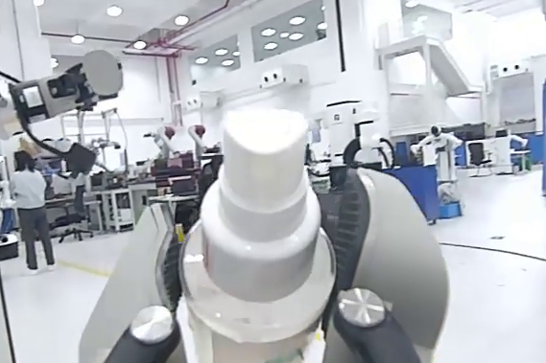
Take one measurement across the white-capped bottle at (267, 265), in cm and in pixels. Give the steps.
Physical size ≈ 3.7 cm
Opposite edges: (181, 275), (333, 259)
Size in the image = √((333 − 181)² + (275 − 259)²) = 153 px
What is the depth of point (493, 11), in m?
6.295
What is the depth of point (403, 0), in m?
6.059
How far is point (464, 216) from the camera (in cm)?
480.7
